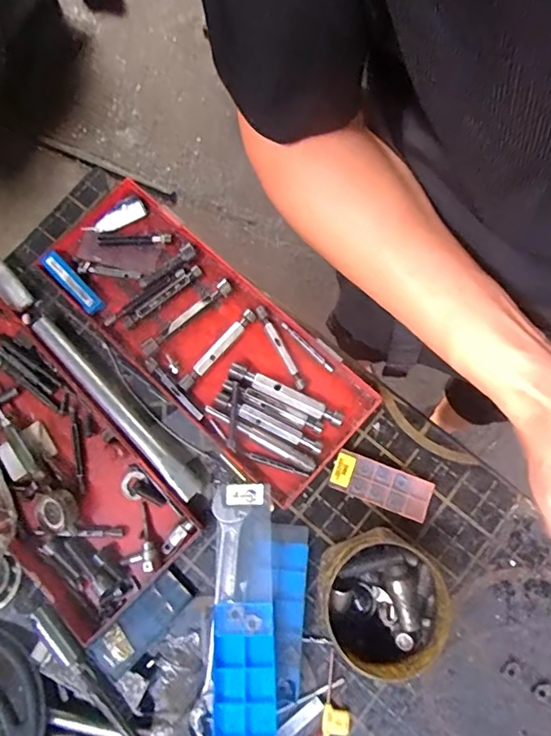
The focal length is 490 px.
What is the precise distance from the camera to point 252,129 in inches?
12.56

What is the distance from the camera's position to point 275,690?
1.426ft

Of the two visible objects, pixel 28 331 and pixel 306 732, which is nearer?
pixel 306 732

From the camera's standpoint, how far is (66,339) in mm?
532

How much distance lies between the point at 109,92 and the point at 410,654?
5.250 feet

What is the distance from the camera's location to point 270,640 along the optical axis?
1.449 feet

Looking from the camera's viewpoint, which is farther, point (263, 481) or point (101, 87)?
point (101, 87)

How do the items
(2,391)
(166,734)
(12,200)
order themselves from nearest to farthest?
(166,734), (2,391), (12,200)

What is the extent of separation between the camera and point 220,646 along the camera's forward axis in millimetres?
447

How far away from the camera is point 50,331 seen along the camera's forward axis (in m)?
0.531

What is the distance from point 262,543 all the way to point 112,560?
0.488 ft

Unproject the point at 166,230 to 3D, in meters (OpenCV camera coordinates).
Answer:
(-0.127, -0.160, 0.570)

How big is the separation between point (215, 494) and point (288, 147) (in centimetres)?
32.9

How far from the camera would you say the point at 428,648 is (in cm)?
41.8

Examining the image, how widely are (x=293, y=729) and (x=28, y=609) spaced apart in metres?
0.272

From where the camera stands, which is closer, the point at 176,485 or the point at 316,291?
the point at 176,485

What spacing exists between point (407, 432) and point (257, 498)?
17.0cm

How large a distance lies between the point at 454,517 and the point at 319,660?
0.619 ft

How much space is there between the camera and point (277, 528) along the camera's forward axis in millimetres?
485

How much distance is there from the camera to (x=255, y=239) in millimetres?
1385

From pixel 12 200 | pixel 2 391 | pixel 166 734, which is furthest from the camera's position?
pixel 12 200

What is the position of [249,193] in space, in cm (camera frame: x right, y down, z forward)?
(-7.5, -50.7, 142.1)

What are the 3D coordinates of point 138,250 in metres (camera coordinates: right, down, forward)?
(-0.160, -0.136, 0.568)
